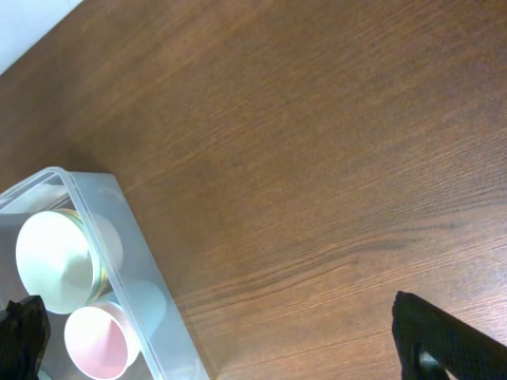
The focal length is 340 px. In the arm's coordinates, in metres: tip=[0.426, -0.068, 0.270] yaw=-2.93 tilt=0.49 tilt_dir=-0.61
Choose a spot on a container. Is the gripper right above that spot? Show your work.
Container: pixel (87, 193)
Going straight down, the gripper lands at: (306, 204)
Gap right in the picture: about -0.218 m
Gap up in the picture: about 0.009 m
Picture right, in the arm's axes = (cos(yaw), sin(yaw)) = (cos(-2.93), sin(-2.93)) = (-0.978, -0.210)
Picture up, in the arm's axes = (-sin(yaw), cos(yaw)) = (0.210, -0.978)
Move = gap right * picture right + gap up * picture up = -0.218 * (-0.978, -0.210) + 0.009 * (0.210, -0.978) = (0.215, 0.037) m
Goal = tip + move = (0.426, -0.068) + (0.215, 0.037) = (0.641, -0.031) m
Distance to move = sqrt(0.215^2 + 0.037^2) = 0.218 m
Lined up (within 0.02 m)? 0.218 >= 0.02, so no
